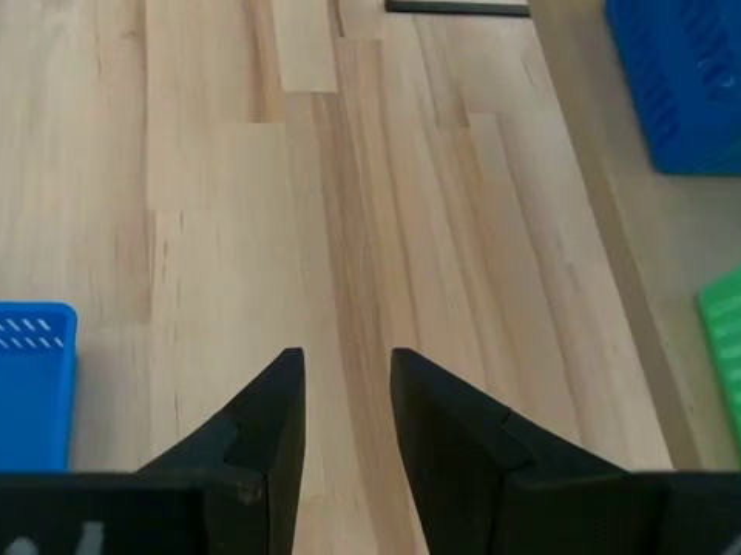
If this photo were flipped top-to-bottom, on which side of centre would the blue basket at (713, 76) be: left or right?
right
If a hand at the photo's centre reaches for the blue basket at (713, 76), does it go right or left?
right
